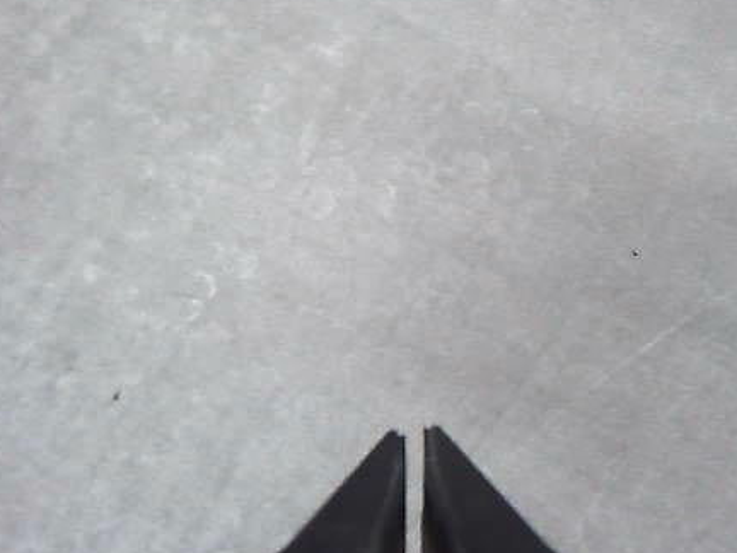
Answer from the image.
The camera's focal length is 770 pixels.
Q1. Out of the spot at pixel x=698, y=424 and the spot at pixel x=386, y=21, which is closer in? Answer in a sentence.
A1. Comparing the spot at pixel x=698, y=424 and the spot at pixel x=386, y=21, the smaller distance from the camera belongs to the spot at pixel x=698, y=424.

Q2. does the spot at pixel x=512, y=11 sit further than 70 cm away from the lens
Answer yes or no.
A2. No

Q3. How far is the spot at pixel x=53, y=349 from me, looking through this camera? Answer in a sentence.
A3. The spot at pixel x=53, y=349 has a depth from the camera of 33.2 cm.

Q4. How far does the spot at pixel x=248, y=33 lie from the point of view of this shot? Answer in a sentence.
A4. The spot at pixel x=248, y=33 sits 37.5 cm from the camera.

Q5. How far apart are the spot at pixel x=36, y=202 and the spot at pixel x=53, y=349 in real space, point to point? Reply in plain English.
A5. Straight-line distance, the spot at pixel x=36, y=202 to the spot at pixel x=53, y=349: 6.9 cm.

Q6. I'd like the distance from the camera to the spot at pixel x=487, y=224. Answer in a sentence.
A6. In camera coordinates, the spot at pixel x=487, y=224 has a depth of 33.6 cm.

